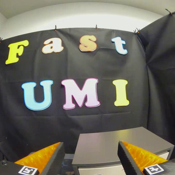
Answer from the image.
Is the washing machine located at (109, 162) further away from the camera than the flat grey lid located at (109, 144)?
Nope.
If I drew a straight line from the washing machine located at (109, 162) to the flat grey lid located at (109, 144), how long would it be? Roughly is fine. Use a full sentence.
Taking depth into account, the washing machine located at (109, 162) and the flat grey lid located at (109, 144) are 6 inches apart.
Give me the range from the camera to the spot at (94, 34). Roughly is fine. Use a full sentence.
Seen from the camera, the spot at (94, 34) lies at a depth of 47 inches.
